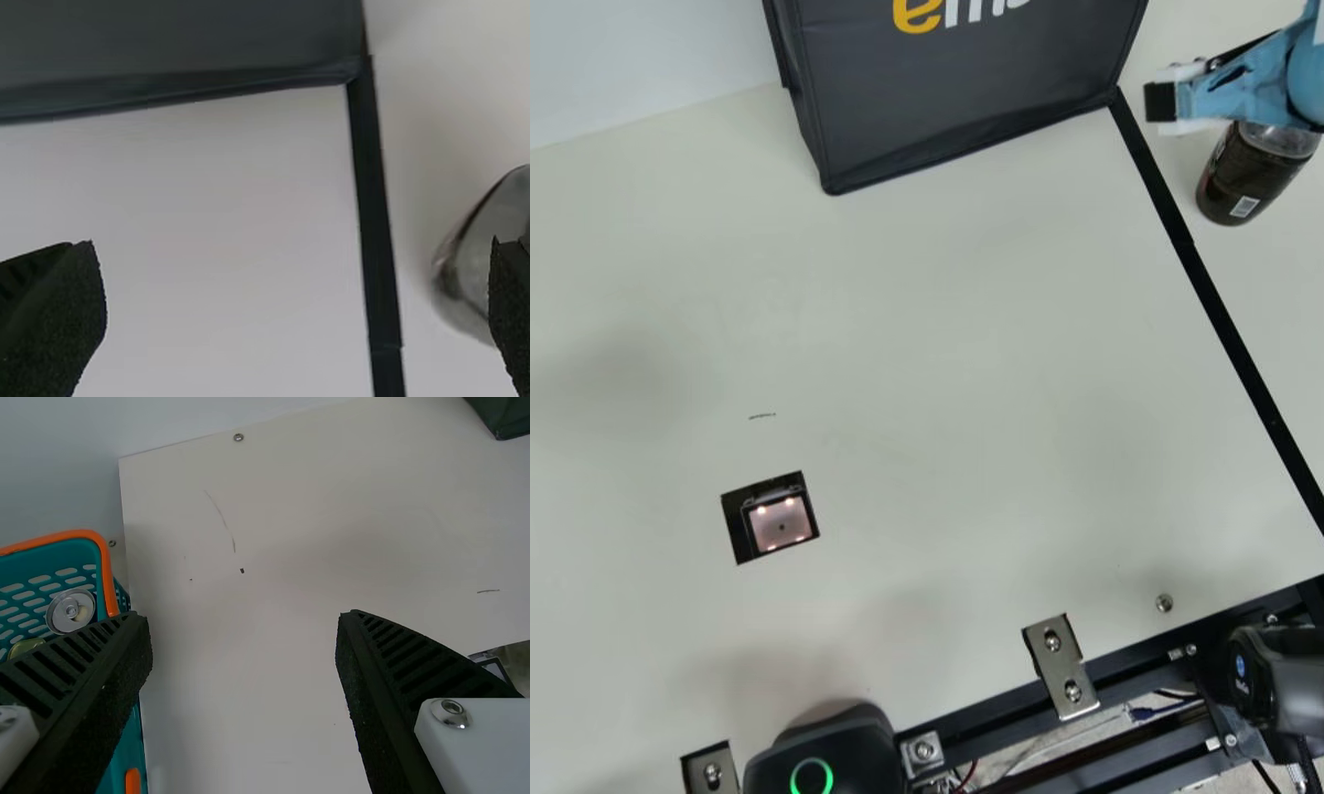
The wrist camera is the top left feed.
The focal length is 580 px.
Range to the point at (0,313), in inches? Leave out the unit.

3.7

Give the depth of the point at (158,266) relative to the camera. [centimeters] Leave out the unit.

34.7

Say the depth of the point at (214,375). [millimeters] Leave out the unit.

328

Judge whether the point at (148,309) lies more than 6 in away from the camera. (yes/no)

Yes.

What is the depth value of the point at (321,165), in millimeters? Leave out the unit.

348

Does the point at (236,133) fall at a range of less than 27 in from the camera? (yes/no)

Yes.

